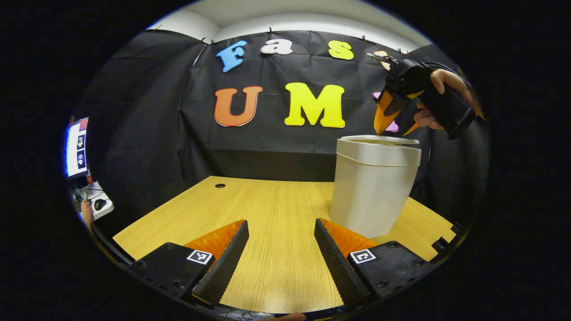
Which of the wooden desktop at x=268, y=209 and the pale desktop garbage bin at x=374, y=187 is the camera farther from?

My answer is the wooden desktop.

Compute the depth of the spot at pixel x=257, y=206 in camera coordinates. I need it in meters. Roughly is fine.

Around 0.46 metres.

Need the farther of the spot at pixel x=293, y=236 and the spot at pixel x=331, y=187 from the camera.

The spot at pixel x=331, y=187 lies farther out.

is the spot at pixel x=266, y=220 nearer to camera compared to the spot at pixel x=262, y=170
True or false?

True

How far into the scene is the spot at pixel x=277, y=211, counting from the camera? I need it in meters. Roughly is fine.

Close to 0.44 metres.

What's the distance to the spot at pixel x=298, y=79 from the camera position? I need it in meters. Roughly is fine.

The depth is 0.70 metres.

How far apart, point to point, are the wooden desktop at x=268, y=209 and the pale desktop garbage bin at x=374, y=187? I need it in meters. Roughly is fine.

About 0.33 metres, straight-line.

